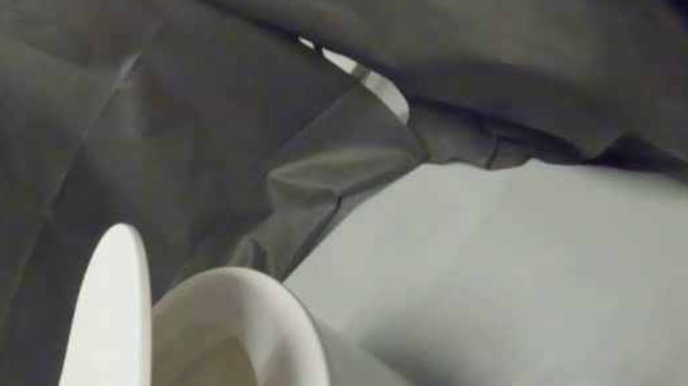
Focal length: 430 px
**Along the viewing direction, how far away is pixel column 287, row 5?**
62.2 centimetres.

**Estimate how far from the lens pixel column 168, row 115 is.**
85.0 centimetres.

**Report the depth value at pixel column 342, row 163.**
101.0 centimetres.

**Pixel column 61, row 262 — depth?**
77.2 centimetres.

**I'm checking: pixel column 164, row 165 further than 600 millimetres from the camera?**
Yep.

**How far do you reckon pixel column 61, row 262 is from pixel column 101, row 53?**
54.3 centimetres.

